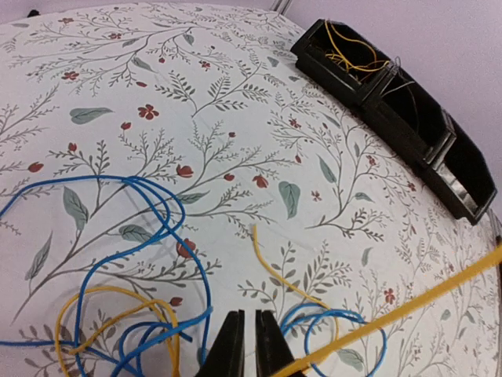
Operator: In 3D, how far are the fingertips from the black three-compartment tray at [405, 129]?
Robot: 31.9 cm
